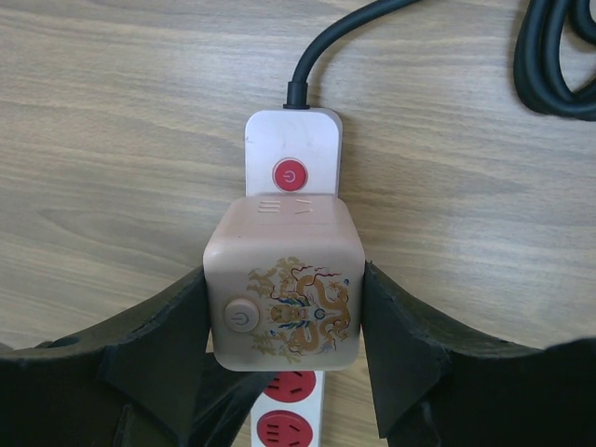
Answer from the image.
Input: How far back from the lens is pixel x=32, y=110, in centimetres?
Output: Approx. 24.5 centimetres.
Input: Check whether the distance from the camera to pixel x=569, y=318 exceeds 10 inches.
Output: No.
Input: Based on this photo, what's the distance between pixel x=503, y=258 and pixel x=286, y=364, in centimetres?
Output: Approx. 13.4 centimetres.
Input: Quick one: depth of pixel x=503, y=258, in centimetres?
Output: Approx. 19.2 centimetres.
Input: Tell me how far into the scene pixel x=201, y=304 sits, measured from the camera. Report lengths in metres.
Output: Approx. 0.129 metres.
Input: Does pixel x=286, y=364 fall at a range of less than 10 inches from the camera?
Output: Yes.
